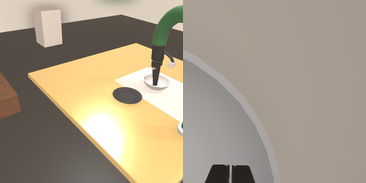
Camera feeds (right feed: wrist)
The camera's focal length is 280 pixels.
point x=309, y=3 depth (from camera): 17 centimeters
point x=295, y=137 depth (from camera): 17 centimeters
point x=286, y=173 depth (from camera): 17 centimeters
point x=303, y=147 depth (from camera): 17 centimeters
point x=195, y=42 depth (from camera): 15 centimeters
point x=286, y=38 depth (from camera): 16 centimeters
